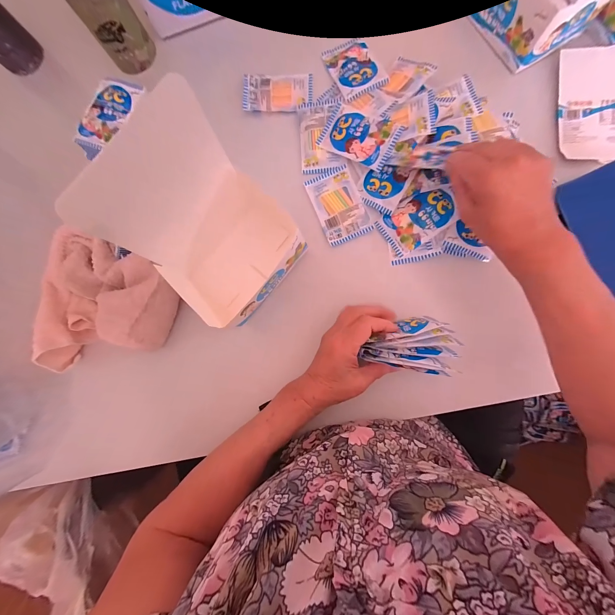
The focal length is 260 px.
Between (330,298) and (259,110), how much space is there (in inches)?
11.81

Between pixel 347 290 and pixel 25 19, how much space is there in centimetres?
63.9

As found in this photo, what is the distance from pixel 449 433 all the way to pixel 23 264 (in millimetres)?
601

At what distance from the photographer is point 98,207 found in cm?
19.6

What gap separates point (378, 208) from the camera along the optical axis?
35.3 centimetres

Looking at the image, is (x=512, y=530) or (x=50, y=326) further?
(x=50, y=326)

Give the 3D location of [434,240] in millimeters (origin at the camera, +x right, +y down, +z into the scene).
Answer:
(167, -88, 339)

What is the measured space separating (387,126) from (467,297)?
251 mm

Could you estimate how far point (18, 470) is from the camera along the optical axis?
310mm

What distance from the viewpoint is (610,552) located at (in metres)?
0.171

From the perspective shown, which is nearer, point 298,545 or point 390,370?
point 298,545

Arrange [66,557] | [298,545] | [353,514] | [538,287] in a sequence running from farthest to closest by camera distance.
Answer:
[66,557] > [538,287] > [353,514] > [298,545]

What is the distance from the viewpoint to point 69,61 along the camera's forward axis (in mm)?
448

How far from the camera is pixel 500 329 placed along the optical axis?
320 millimetres

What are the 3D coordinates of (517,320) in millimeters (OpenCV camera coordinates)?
(248, 16, 305)

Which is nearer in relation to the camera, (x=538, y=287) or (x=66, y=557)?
(x=538, y=287)

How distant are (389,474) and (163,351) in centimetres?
30.4

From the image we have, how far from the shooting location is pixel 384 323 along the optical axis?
0.287 meters

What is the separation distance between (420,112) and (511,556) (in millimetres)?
440

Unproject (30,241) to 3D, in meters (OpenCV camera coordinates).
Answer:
(-0.358, -0.085, 0.335)

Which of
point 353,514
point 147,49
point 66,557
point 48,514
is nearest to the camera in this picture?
point 353,514

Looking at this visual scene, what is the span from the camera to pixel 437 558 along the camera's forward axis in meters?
0.166

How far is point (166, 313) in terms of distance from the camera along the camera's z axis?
0.334 metres
